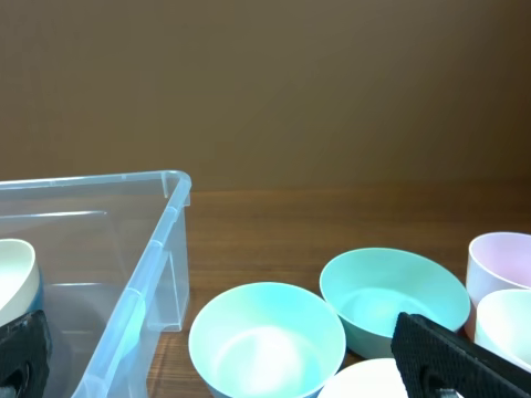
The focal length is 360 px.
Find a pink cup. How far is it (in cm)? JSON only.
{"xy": [516, 260], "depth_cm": 30.6}
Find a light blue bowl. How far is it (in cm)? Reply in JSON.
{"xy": [268, 335], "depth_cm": 32.7}
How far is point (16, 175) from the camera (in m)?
0.665
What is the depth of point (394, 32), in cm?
51.0
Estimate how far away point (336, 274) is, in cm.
35.2
